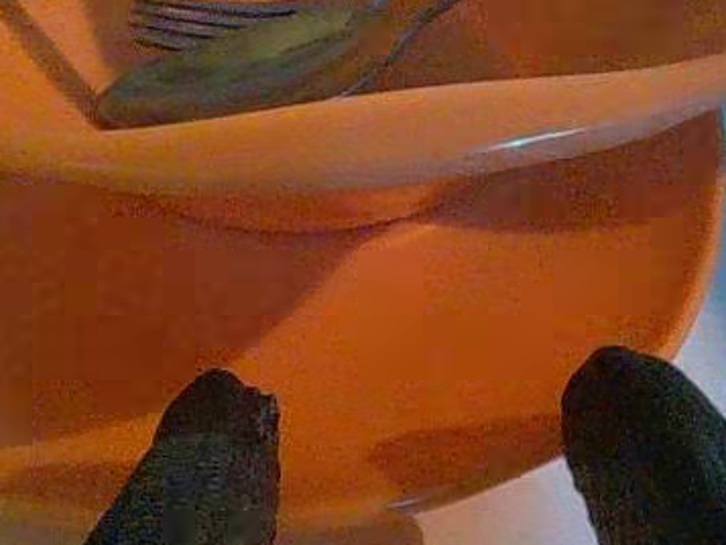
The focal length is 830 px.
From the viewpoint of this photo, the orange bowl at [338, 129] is 7 centimeters away.
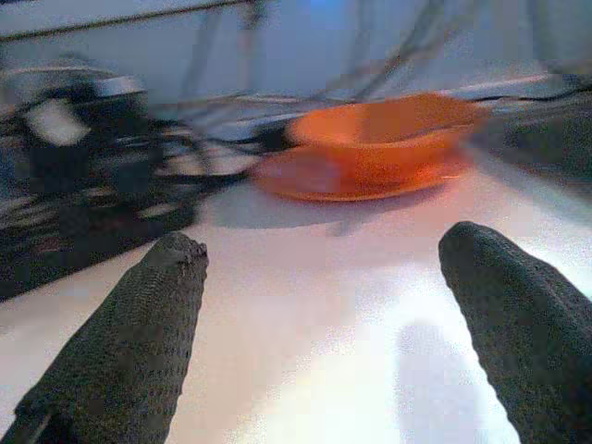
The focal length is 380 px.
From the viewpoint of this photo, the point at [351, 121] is 43 centimeters away.
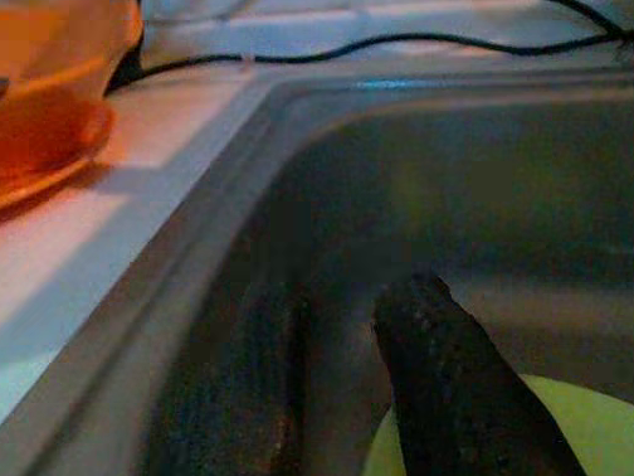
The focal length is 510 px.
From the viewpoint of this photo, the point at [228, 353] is 7 centimeters away.
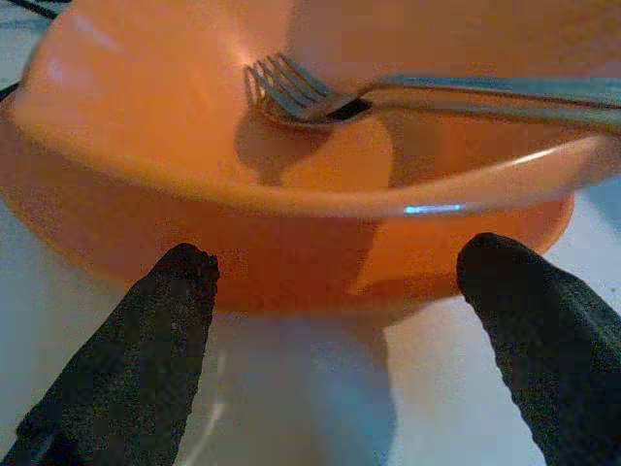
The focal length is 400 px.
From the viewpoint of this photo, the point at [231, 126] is 16 centimeters away.
